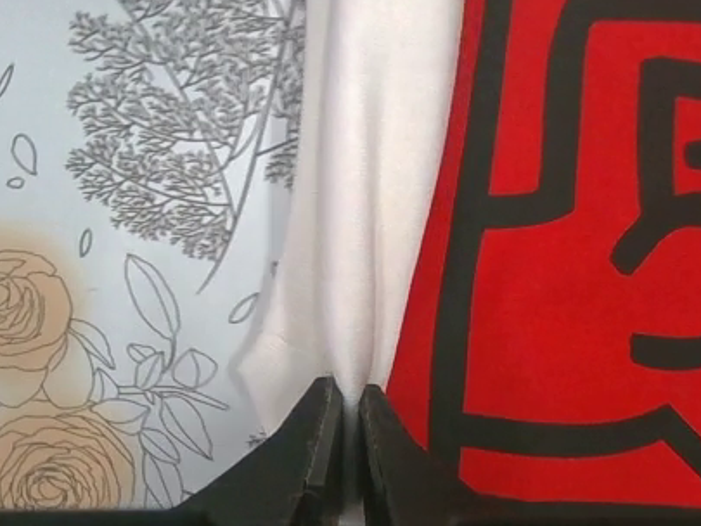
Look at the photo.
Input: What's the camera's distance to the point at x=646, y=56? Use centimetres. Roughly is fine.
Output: 16 centimetres
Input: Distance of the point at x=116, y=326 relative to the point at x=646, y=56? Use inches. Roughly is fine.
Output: 5 inches
